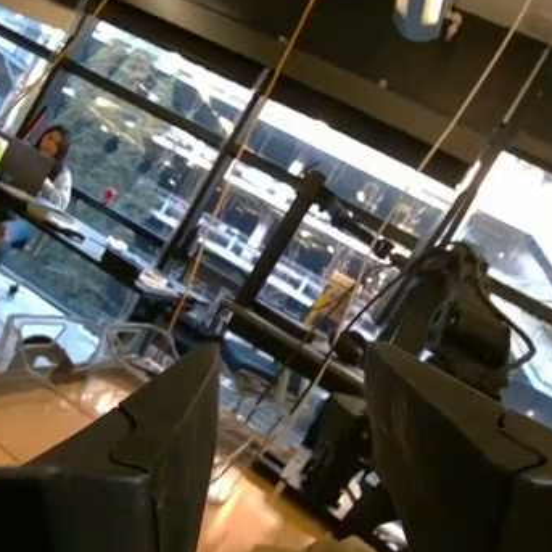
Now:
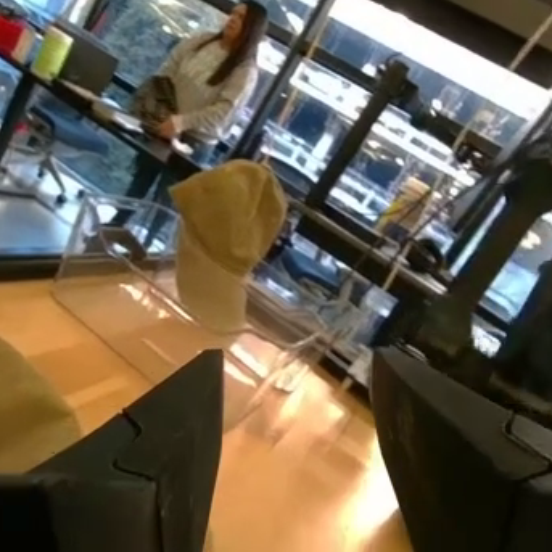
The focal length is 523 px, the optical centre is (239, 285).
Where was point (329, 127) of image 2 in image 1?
[262, 218]
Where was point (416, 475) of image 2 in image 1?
on the gripper
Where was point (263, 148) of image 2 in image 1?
[199, 240]
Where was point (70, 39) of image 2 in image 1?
[5, 143]
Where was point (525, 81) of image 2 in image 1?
[432, 180]
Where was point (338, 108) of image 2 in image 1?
[270, 201]
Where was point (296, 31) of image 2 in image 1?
[227, 133]
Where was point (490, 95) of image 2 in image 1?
[406, 189]
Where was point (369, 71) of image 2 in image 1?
[295, 170]
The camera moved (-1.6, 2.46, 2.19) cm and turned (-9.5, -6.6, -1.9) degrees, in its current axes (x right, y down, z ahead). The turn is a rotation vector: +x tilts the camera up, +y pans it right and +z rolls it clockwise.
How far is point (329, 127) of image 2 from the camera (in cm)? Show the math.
Match in image 1: (262, 218)
Lens distortion: small
With the camera's turn undone = (262, 218) rotated by (9.5, 6.6, 1.9) degrees = (329, 127)
Disparity in x = 329 - 329 = 0 px, too small to triangulate
Depth ≈ 335.0 cm
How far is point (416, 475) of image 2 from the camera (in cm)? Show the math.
Match in image 1: it moves with the camera, so can't triangulate
Depth ≈ 8.1 cm
